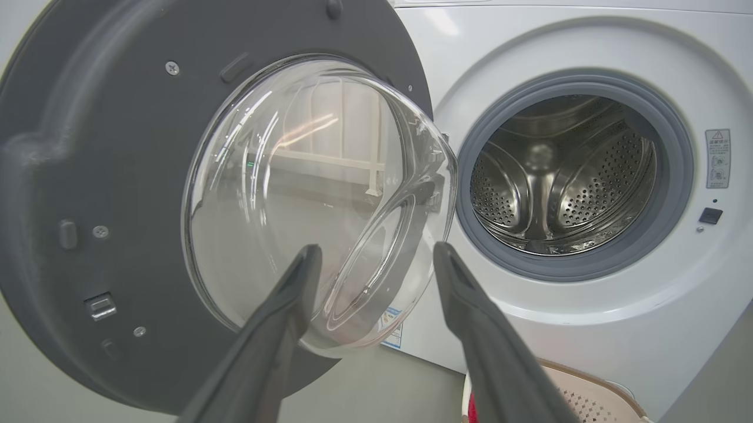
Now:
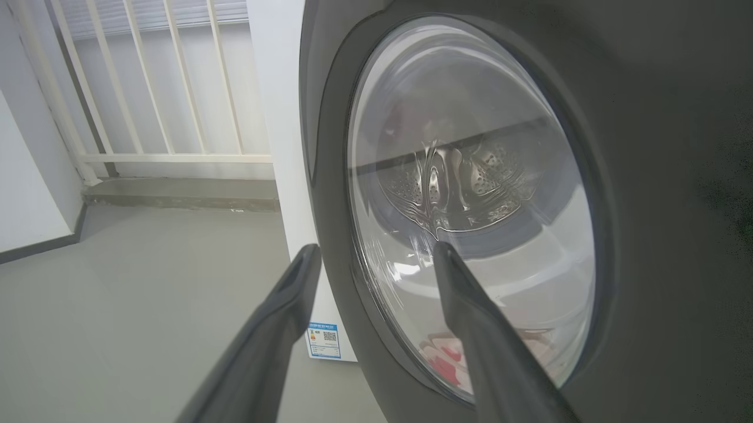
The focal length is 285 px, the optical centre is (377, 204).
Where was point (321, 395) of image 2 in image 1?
[378, 379]
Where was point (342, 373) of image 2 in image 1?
[398, 366]
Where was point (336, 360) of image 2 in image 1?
[395, 353]
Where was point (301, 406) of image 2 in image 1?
[359, 383]
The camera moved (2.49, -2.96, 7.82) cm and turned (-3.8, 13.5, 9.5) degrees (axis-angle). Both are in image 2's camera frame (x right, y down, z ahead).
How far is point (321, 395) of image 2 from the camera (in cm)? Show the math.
Match in image 1: (378, 379)
Lens distortion: small
Without the rotation = (378, 379) rotated by (3.8, -13.5, -9.5) degrees = (338, 359)
Parallax in y = 359 - 395 = -36 px
Pixels from centre = 359 - 204 = 155 px
Depth = (focal length · move down - pixels from centre · move ahead) / parallax = (285 · (-2.96) - 155 · 7.82) / (-36) = (-843.6 - 1212.1) / (-36) = -2055.7 / (-36) = 57.1 cm
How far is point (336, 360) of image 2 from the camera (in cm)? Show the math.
Match in image 1: (395, 353)
Lens distortion: small
Without the rotation = (395, 353) rotated by (3.8, -13.5, -9.5) degrees = (350, 331)
Parallax in y = 331 - 360 = -29 px
Pixels from centre = 331 - 204 = 127 px
Depth = (focal length · move down - pixels from centre · move ahead) / parallax = (285 · (-2.96) - 127 · 7.82) / (-29) = (-843.6 - 993.14) / (-29) = -1836.74 / (-29) = 63.3 cm
